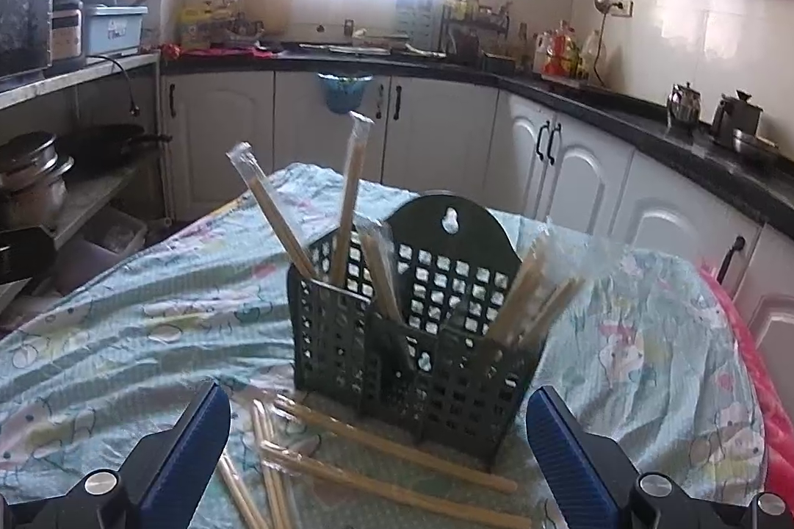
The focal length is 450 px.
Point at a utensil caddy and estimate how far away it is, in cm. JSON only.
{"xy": [424, 375], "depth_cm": 29.2}
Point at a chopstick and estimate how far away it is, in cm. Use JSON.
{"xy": [290, 408], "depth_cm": 33.2}
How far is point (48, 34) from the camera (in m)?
0.634
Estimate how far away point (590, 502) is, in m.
0.078
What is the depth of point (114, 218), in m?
1.211
